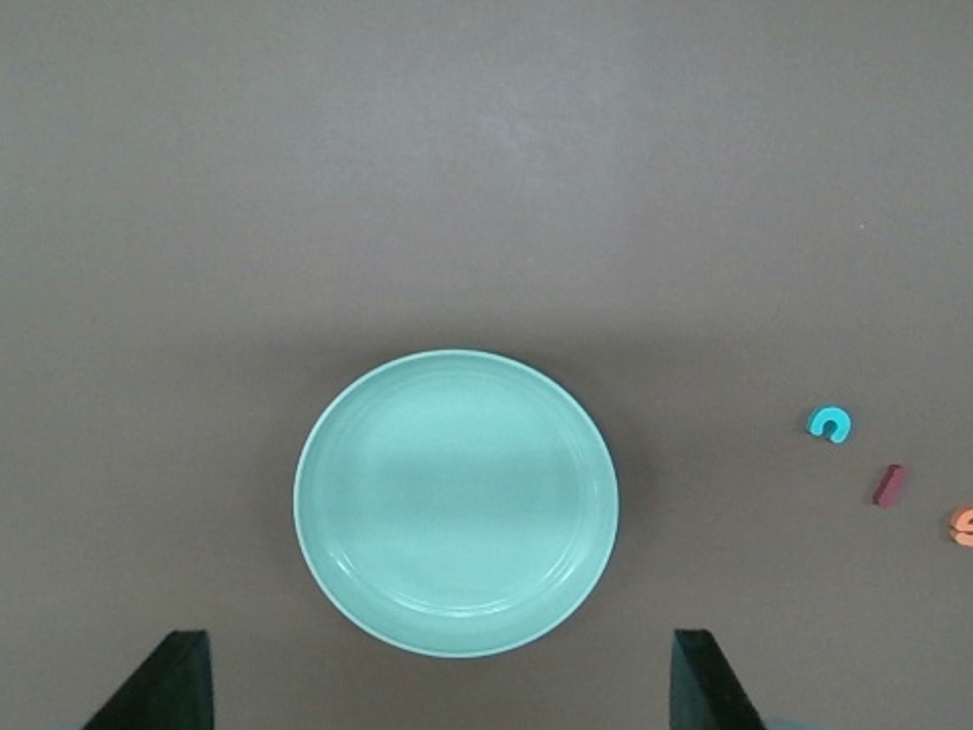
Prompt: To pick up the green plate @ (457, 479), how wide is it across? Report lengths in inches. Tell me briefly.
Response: The width across the green plate @ (457, 479) works out to 7.7 in.

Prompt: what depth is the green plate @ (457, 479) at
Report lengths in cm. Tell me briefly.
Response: Measured from the camera, the green plate @ (457, 479) is 49.4 cm away.

